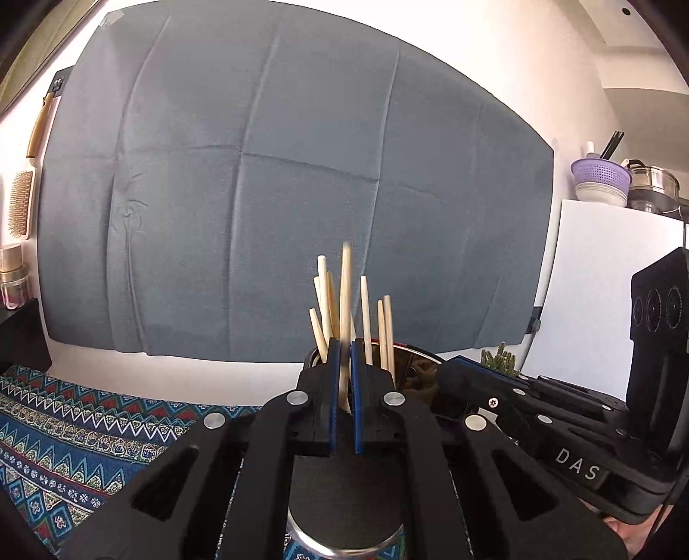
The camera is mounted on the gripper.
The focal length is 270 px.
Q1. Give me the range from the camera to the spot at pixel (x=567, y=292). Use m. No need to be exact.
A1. ~0.60 metres.

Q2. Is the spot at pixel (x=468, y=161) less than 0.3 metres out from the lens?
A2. No.

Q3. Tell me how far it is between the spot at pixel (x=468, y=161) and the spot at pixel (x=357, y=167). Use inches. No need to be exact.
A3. ~10 inches.

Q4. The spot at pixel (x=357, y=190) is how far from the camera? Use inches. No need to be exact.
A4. ~15 inches.

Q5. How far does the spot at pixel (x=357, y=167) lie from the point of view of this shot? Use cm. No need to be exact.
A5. ~37 centimetres.

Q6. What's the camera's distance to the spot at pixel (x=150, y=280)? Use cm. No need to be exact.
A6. ~31 centimetres.

